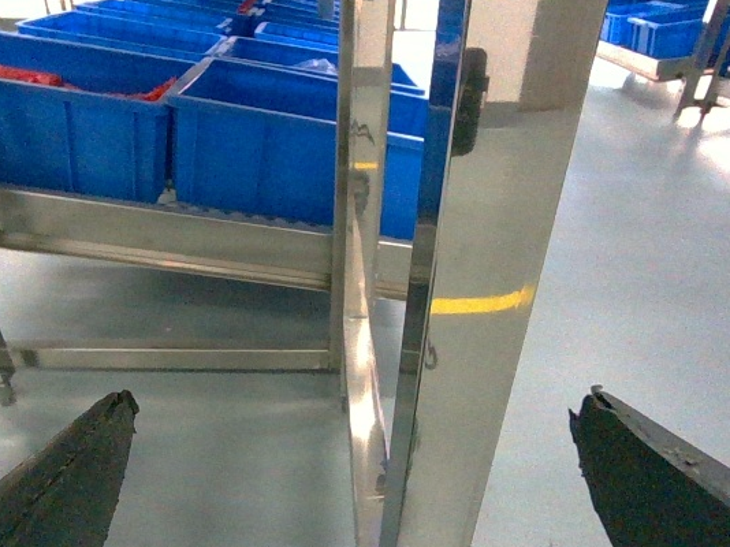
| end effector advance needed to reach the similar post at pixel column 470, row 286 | 9.8 cm. |
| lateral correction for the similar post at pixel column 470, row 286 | 5.1 cm right. |
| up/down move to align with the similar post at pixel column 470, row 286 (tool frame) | 3.1 cm down. |
